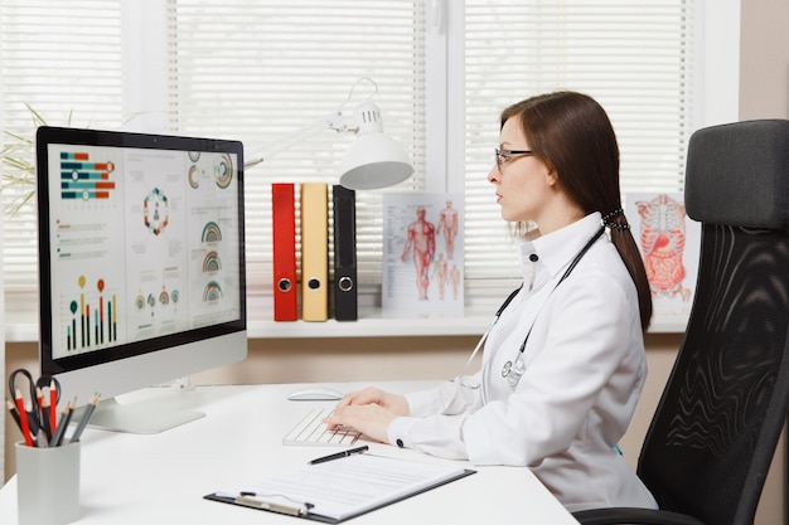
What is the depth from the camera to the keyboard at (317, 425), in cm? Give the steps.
Edges: (285, 435), (359, 437)
Real size parallel to the image plane ≈ 12.6 cm
Size in pixels = sqrt((359 - 285)^2 + (437 - 435)^2) = 74 px
Focal length ≈ 890 px
Depth = focal length * real size / size in pixels = 890 * 12.6 / 74 = 151.5 cm
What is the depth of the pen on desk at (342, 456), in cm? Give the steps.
Edges: (308, 462), (369, 447)
Real size parallel to the image plane ≈ 9.5 cm
Size in pixels = sqrt((369 - 308)^2 + (462 - 447)^2) = 63 px
Depth = focal length * real size / size in pixels = 890 * 9.5 / 63 = 134.2 cm
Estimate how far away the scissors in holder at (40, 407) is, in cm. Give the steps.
Edges: (27, 369), (27, 445)
Real size parallel to the image plane ≈ 9.3 cm
Size in pixels = 445 - 369 = 76 px
Depth = focal length * real size / size in pixels = 890 * 9.3 / 76 = 108.9 cm
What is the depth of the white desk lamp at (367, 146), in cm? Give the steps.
Edges: (245, 168), (371, 78)
Real size parallel to the image plane ≈ 36.7 cm
Size in pixels = sqrt((371 - 245)^2 + (168 - 78)^2) = 155 px
Depth = focal length * real size / size in pixels = 890 * 36.7 / 155 = 210.7 cm
